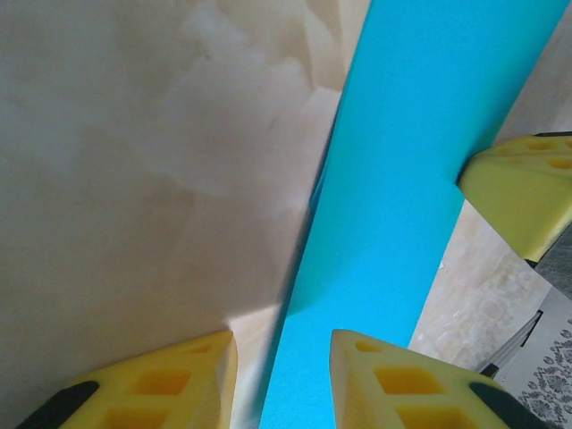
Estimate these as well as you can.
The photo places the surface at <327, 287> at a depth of 4.4 inches.
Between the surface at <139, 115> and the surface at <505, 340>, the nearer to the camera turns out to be the surface at <139, 115>.
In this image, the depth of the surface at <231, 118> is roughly 2.6 inches.
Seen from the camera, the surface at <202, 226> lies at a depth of 2.8 inches.
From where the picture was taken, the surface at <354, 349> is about 3.1 inches away.
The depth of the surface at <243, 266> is 3.3 inches.
